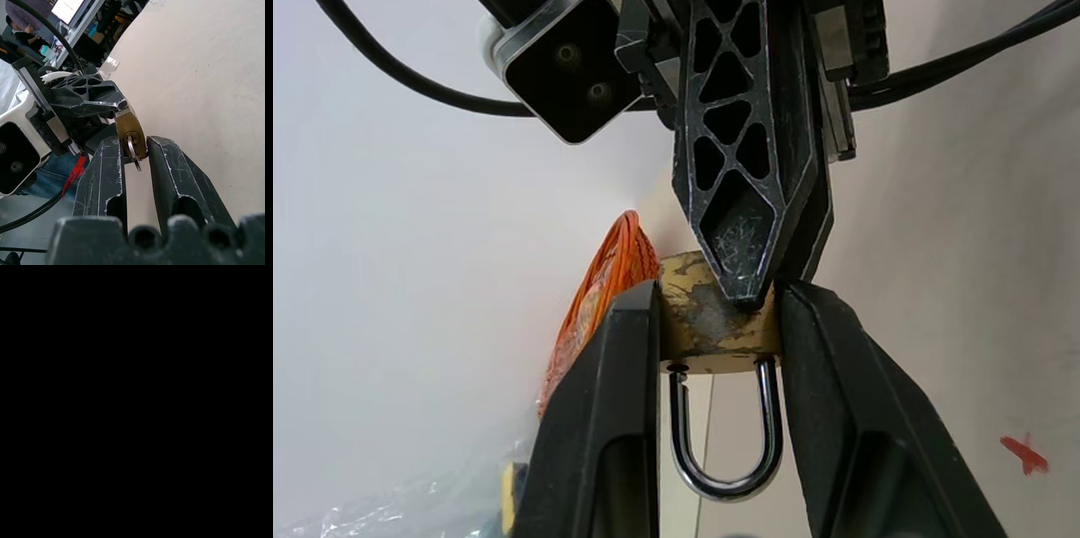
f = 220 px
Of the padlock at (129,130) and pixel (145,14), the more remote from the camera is pixel (145,14).
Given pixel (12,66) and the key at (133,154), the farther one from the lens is pixel (12,66).
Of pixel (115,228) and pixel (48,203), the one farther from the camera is pixel (48,203).
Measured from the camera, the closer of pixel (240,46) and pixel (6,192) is pixel (6,192).
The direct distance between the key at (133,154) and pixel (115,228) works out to 5cm.
